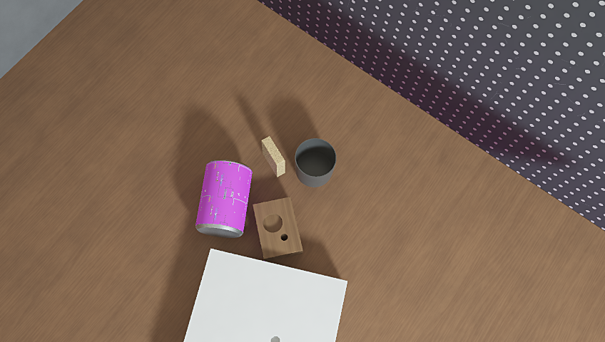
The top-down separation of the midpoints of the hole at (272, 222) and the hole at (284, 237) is 1.1 in.
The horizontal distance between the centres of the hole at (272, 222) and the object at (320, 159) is 4.7 in.
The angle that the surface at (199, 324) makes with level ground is 0°.
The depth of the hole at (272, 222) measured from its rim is 0.3 in.
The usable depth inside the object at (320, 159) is 2.2 in.
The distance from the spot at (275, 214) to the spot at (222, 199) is 3.7 in.
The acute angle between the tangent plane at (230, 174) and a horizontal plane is 14°.
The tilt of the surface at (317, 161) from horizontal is 0°.
